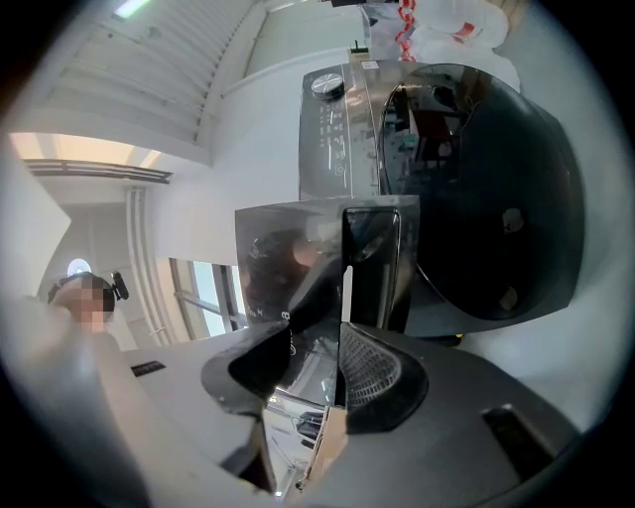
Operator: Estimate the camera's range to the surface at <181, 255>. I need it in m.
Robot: 1.83
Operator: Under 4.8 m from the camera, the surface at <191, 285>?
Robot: Yes.
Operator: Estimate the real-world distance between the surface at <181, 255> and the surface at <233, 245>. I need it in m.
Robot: 1.26
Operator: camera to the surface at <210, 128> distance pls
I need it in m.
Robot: 1.35
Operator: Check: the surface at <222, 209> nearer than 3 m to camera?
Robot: Yes.
